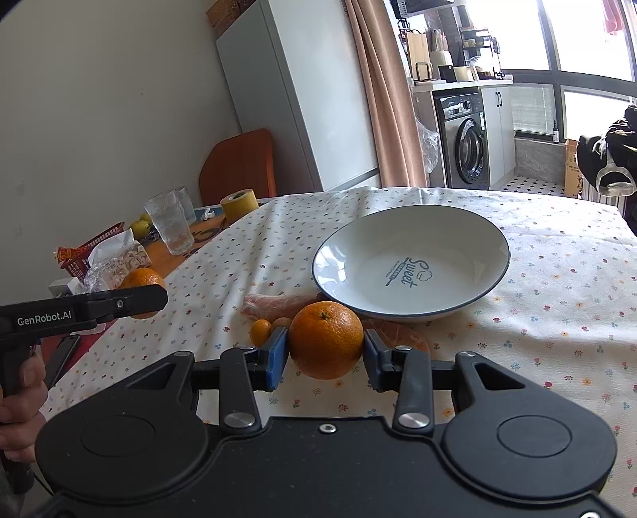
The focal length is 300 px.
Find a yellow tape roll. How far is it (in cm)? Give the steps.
Location: (239, 204)
Edges: (223, 212), (255, 197)
Apparent size = √((255 - 223)² + (212 - 197)²) = 35 px
Physical size ≈ 7.8 cm
Distance from the camera = focal length · physical size / apparent size = 300 · 7.8 / 35 = 66.9 cm
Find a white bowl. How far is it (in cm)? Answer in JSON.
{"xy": [412, 263], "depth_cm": 32.9}
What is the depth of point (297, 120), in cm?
101.1
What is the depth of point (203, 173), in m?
1.315
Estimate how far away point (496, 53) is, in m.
1.799
